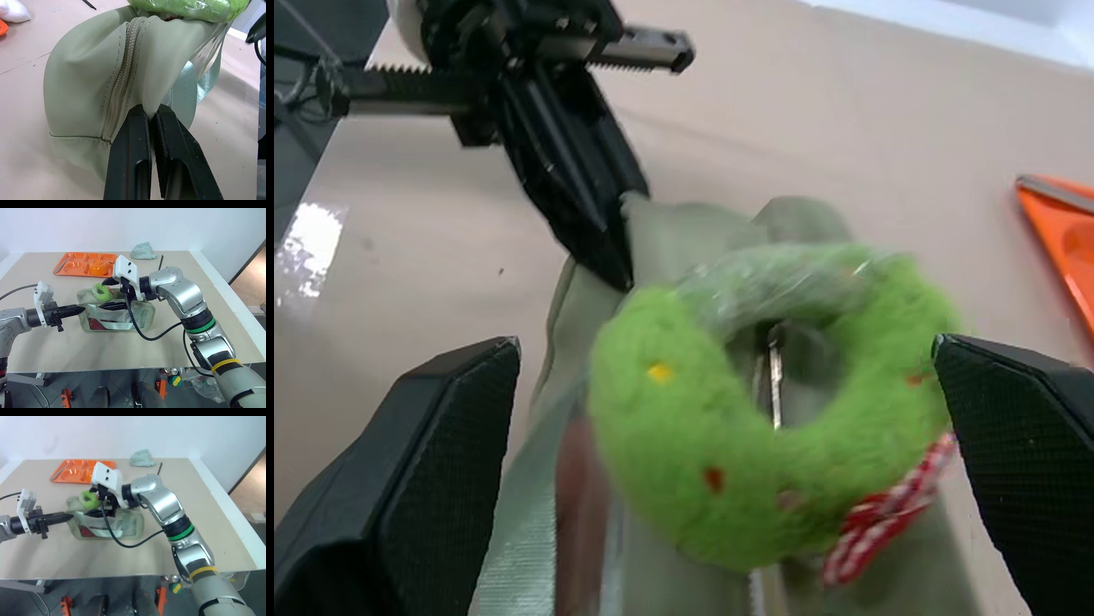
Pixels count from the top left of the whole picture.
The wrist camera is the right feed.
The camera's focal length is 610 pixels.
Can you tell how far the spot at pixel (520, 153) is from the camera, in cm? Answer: 17.4
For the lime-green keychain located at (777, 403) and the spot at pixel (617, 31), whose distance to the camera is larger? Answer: spot at pixel (617, 31)
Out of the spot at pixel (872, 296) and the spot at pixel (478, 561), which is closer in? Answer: spot at pixel (478, 561)
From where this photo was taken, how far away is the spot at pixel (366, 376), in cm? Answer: 26.2
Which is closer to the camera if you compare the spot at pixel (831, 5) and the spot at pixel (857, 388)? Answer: spot at pixel (857, 388)
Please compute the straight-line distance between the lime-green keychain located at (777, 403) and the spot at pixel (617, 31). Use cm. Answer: 12.6
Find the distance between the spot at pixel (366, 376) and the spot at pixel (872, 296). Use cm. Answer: 22.8
